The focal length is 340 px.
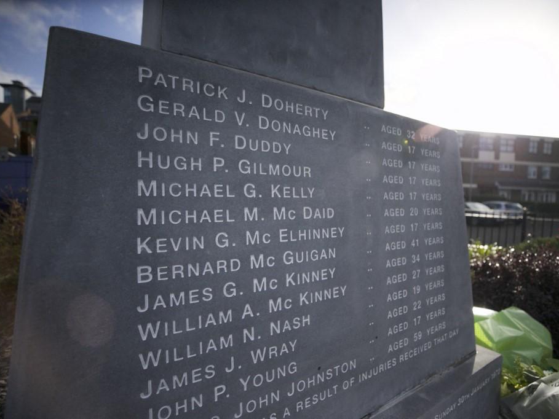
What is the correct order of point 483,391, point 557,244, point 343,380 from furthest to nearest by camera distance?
point 557,244
point 483,391
point 343,380

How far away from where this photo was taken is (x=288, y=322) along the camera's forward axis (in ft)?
5.27

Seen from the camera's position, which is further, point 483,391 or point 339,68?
point 483,391

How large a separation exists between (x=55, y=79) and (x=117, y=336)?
865 mm

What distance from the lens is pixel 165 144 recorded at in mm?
1292

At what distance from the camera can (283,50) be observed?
1810 mm

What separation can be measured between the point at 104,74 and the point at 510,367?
3.60 meters

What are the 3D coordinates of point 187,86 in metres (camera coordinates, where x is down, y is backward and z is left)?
(-0.49, -1.37, 0.36)

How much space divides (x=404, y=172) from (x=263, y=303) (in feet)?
4.33

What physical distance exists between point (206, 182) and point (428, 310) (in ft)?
5.93

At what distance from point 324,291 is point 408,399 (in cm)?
100

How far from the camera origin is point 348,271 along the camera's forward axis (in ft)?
6.11

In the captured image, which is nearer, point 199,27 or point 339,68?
point 199,27

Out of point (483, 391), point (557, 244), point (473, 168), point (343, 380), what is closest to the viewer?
point (343, 380)

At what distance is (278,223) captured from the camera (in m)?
1.59

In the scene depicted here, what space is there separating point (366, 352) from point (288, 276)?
75 centimetres

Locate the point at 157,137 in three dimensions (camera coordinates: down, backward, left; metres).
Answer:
(-0.26, -1.28, 0.45)

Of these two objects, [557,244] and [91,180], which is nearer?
[91,180]

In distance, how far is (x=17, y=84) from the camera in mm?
46882

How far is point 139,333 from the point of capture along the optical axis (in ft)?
4.03

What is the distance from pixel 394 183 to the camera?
2154 millimetres

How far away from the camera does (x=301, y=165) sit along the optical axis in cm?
169

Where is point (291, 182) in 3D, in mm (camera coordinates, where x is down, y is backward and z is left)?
(-127, -1642, -57)
